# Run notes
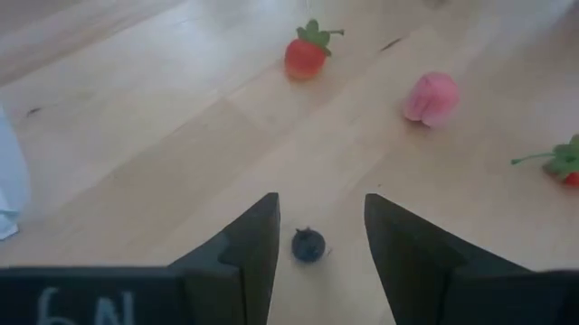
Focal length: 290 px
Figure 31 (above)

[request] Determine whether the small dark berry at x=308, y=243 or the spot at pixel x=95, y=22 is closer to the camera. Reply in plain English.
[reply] The small dark berry at x=308, y=243, by the look of it.
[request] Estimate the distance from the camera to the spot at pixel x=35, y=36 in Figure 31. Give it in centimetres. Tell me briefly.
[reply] 19.2 centimetres.
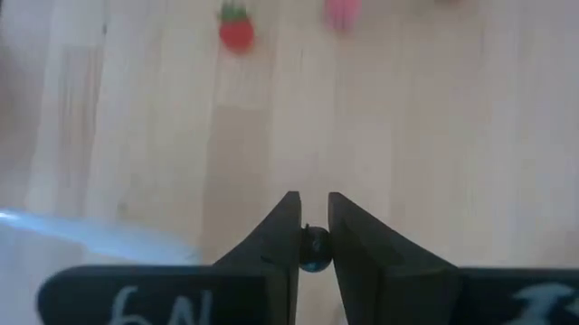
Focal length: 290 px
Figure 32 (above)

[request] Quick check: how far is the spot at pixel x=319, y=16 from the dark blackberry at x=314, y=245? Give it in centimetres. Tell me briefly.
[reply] ~19.8 centimetres
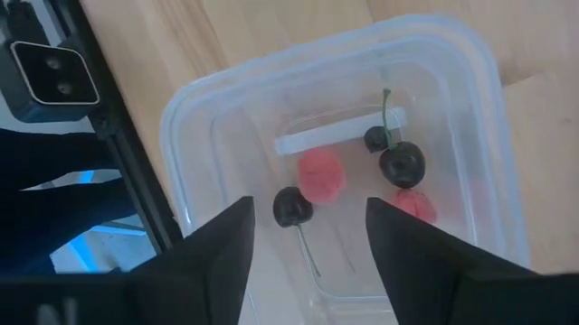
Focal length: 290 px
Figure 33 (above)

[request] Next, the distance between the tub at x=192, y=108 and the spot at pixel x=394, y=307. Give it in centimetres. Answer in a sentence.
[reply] The distance is about 9.9 centimetres.
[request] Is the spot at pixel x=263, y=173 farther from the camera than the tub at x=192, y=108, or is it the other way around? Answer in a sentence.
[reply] The spot at pixel x=263, y=173 sits farther back.
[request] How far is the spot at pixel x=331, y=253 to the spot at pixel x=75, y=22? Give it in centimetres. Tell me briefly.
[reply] Just about 25.6 centimetres.
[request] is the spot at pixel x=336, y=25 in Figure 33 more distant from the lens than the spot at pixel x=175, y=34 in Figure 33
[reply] no
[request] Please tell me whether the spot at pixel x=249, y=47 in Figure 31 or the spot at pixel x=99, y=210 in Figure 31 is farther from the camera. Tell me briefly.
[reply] Probably the spot at pixel x=249, y=47 in Figure 31.
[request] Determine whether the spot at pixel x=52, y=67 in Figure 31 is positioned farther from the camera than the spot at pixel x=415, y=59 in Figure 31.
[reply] no
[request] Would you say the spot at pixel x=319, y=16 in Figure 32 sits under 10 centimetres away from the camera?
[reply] no
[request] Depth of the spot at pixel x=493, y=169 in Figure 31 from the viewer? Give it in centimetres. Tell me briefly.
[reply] Approximately 16.9 centimetres.
